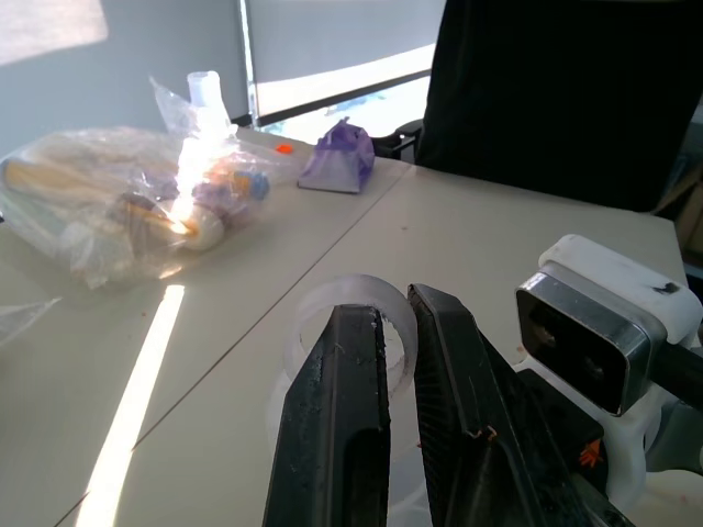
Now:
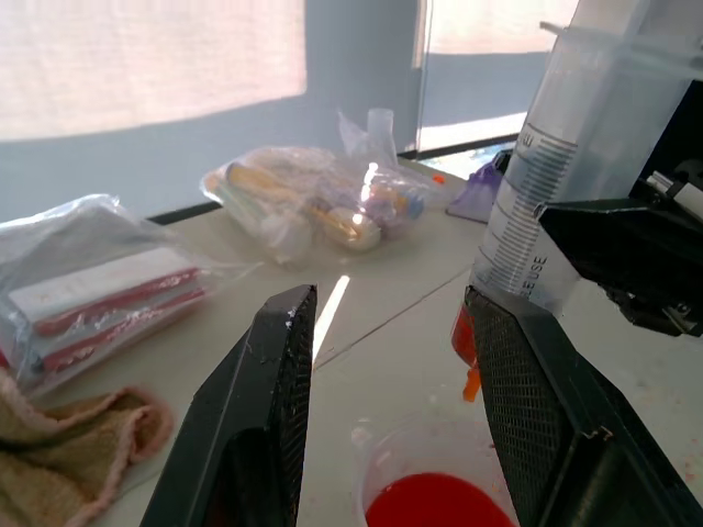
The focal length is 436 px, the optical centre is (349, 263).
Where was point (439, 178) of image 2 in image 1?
[285, 147]
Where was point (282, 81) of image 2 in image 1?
[69, 43]
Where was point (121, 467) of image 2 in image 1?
out of view
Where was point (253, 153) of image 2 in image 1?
[38, 142]
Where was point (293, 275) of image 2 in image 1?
[117, 298]
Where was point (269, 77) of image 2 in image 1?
[47, 38]
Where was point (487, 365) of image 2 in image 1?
on the gripper
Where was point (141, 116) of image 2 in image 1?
out of view
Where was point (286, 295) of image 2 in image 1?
on the gripper
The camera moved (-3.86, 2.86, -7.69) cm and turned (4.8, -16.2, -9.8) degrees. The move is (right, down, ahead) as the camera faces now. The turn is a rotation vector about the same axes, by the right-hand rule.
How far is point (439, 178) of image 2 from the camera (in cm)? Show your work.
Match in image 1: (285, 147)
Lens distortion: small
Without the rotation = (285, 147) rotated by (-4.8, 16.2, 9.8) degrees = (426, 186)
Parallax in x = 426 − 439 = -13 px
Pixels from centre = 426 − 349 = 77 px
Depth = (focal length × move right − pixels from centre × move ahead) / parallax = (436 × (-3.86) − 77 × (-7.69)) / (-13) = (-1682.96 − (-592.13)) / (-13) = -1090.83 / (-13) = 83.9 cm
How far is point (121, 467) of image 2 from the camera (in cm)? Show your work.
Match in image 1: out of view, so can't triangulate
Depth ≈ 31.7 cm
